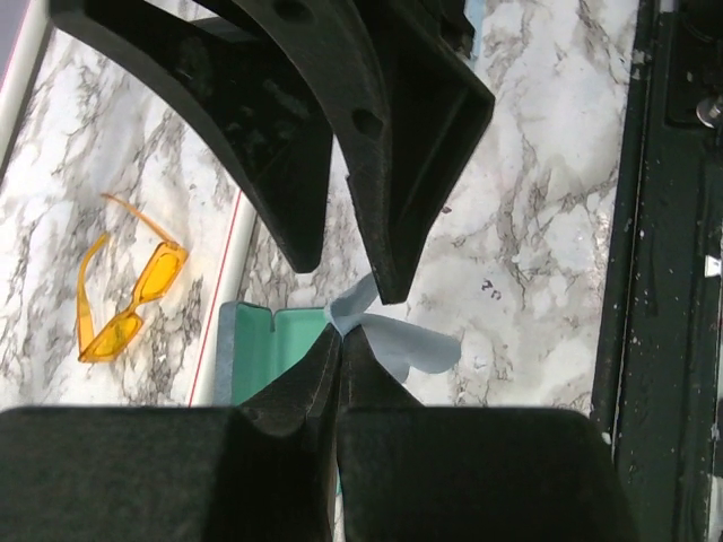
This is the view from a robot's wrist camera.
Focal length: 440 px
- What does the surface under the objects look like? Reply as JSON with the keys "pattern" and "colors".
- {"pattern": "marble", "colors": ["white", "grey"]}
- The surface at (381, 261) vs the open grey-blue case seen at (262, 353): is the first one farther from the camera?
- Nope.
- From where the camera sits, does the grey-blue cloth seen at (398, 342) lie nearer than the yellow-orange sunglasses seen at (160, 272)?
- Yep.
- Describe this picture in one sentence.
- A black gripper holds a grey-blue cloth near an open green-lined case, with a pair of yellow-orange glasses lying to the left on a marble-patterned surface.
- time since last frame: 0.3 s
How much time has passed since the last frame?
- 0.3 s
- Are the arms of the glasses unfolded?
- Yes, they are open.
